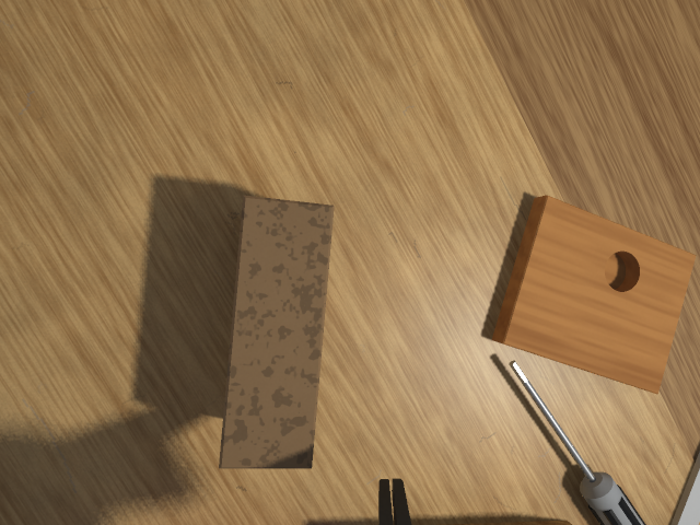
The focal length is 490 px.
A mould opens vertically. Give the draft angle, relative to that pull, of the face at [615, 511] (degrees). approximately 81°
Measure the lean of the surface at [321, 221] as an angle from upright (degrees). approximately 90°
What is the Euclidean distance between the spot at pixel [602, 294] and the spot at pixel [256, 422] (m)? approximately 0.156 m
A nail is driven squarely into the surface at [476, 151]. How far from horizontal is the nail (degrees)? approximately 90°
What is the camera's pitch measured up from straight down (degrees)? approximately 12°
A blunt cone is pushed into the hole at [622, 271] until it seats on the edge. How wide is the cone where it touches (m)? approximately 0.018 m
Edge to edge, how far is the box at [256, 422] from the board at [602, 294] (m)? approximately 0.081 m
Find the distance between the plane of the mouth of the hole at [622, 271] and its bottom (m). approximately 0.008 m
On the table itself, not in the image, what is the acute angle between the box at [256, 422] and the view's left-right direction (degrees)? approximately 85°
